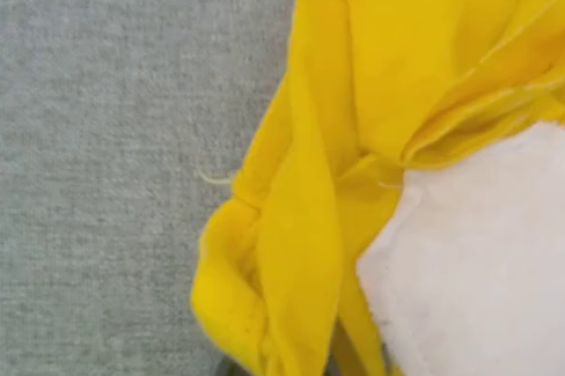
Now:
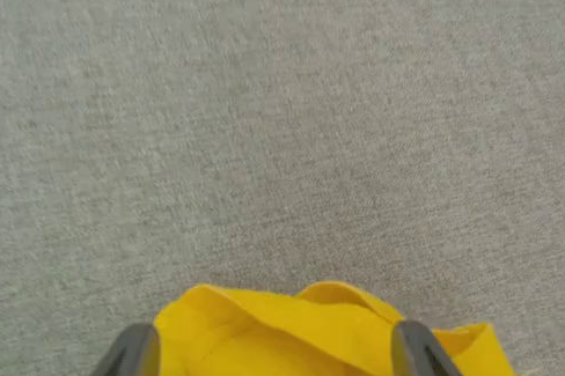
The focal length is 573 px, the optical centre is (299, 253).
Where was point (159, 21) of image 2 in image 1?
out of view
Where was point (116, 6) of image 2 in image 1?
out of view
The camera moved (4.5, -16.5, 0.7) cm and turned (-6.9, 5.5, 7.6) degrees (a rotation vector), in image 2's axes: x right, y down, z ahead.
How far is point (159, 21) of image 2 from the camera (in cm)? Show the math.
In image 1: out of view, so can't triangulate
Depth ~ 17.0 cm
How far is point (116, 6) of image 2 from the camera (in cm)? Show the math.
In image 1: out of view, so can't triangulate
Depth ~ 16.8 cm
